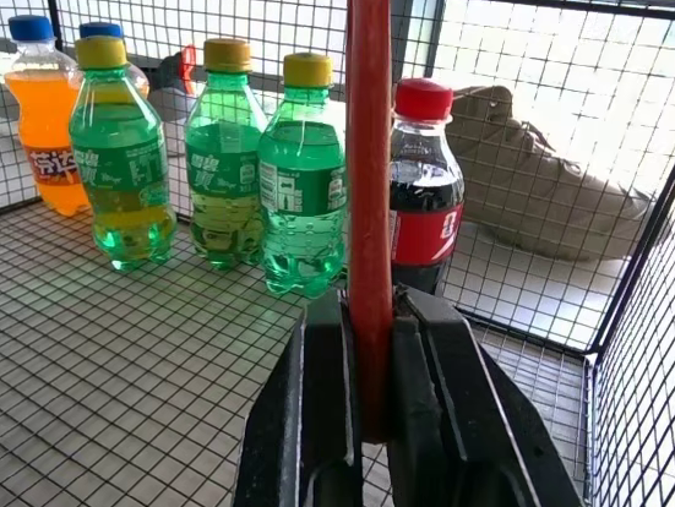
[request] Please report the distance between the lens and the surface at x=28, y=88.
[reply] 0.357m
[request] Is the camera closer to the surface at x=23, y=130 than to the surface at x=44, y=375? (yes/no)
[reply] No
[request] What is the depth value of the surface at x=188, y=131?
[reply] 0.311m
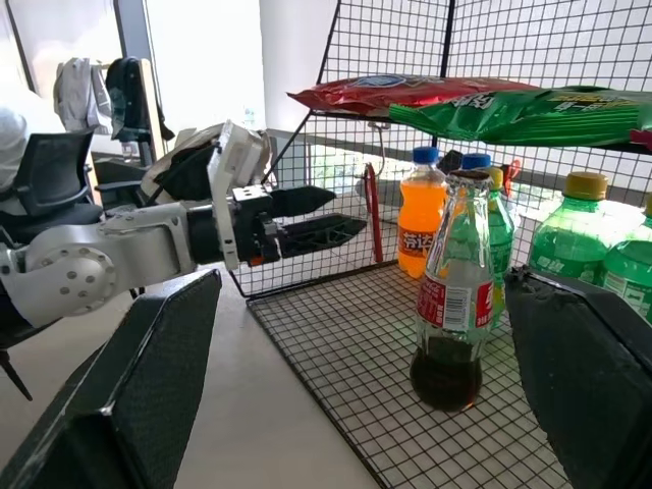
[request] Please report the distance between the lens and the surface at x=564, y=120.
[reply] 0.163m
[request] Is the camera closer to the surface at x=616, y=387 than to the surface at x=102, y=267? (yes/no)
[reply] Yes
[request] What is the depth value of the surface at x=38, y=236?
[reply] 0.281m
